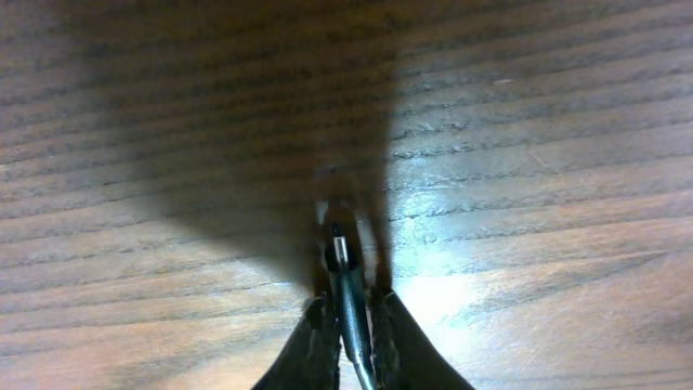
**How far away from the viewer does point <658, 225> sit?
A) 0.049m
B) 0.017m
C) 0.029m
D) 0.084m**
D)

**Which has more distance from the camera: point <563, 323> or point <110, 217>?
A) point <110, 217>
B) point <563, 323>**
B)

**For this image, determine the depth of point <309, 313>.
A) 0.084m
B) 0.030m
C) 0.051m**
A)

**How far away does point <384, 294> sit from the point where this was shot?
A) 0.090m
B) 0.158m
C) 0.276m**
A)

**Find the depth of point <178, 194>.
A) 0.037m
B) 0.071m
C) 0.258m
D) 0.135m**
B)

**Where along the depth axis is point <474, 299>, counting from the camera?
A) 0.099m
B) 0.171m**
A)

